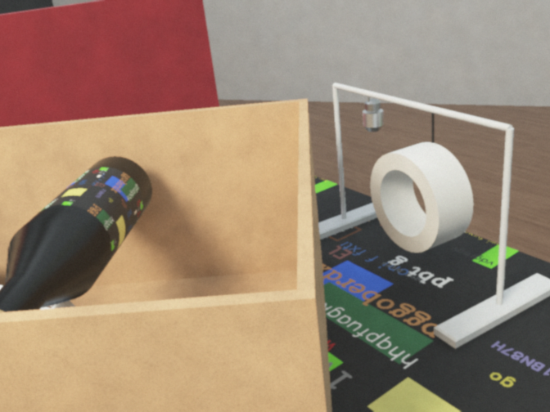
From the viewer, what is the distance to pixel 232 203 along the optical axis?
2.287 feet

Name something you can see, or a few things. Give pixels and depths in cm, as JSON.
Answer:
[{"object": "plug", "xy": [372, 115], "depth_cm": 69.7}, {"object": "bottle", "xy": [73, 237], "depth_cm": 47.4}]

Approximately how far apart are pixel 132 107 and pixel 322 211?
1.556 feet

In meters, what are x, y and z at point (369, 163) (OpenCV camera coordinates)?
(0.474, -0.211, 2.868)

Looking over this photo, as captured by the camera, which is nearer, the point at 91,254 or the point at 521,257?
the point at 91,254

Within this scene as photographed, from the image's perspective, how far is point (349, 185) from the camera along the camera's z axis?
2.64 meters

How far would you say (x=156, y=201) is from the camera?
2.298 ft

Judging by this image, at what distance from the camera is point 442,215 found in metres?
0.57

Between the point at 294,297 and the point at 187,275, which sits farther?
the point at 187,275

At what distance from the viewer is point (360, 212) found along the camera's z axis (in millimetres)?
843

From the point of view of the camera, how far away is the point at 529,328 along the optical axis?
58.1 centimetres

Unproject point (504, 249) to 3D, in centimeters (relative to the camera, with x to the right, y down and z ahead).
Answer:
(23.2, 4.4, 57.3)

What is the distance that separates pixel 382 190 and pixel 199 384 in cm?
39.5

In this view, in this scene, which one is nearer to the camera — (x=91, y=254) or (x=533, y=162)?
(x=91, y=254)

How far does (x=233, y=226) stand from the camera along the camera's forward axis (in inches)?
27.96

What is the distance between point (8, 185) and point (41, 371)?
17.62 inches

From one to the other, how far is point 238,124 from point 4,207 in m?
0.31

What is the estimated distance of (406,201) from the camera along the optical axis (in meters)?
0.67
